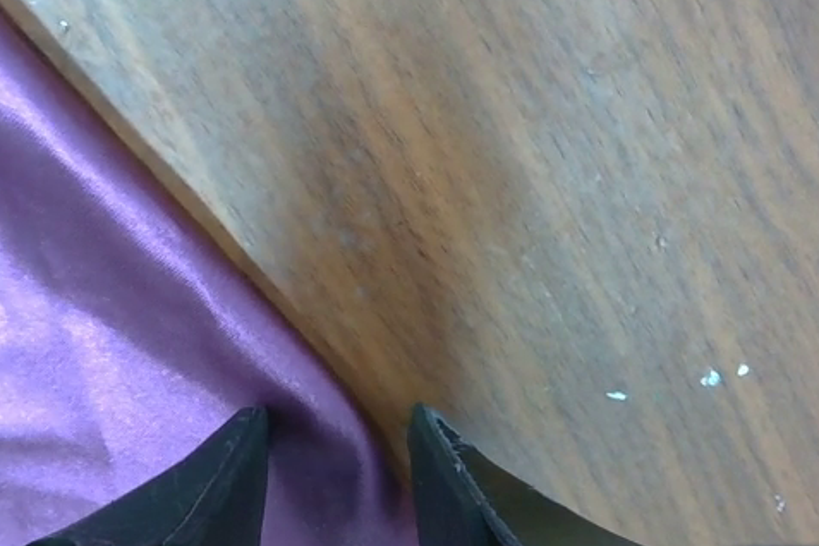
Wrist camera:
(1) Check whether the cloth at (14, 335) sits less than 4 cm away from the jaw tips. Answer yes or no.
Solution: no
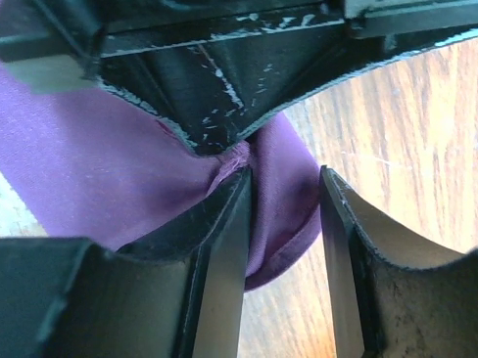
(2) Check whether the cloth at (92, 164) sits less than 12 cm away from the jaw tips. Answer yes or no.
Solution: yes
